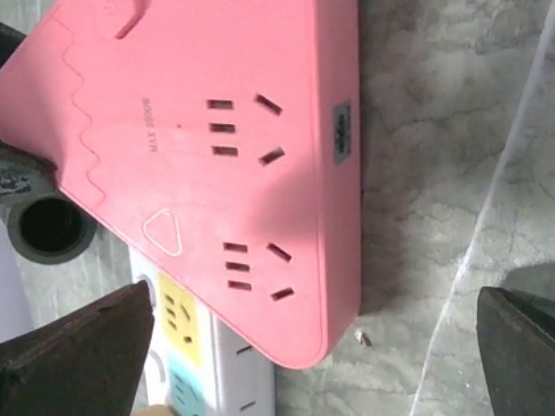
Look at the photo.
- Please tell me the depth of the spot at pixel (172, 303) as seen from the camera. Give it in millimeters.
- The spot at pixel (172, 303) sits about 252 mm away.
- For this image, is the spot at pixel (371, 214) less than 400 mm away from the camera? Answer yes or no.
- yes
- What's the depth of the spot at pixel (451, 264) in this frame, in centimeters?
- 15.7 cm, roughly.
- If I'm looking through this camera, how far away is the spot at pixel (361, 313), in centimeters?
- 19.5 cm, roughly.
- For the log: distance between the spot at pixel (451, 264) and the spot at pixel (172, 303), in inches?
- That's roughly 5.3 in.
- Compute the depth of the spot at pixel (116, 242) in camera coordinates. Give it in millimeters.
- Depth: 393 mm.
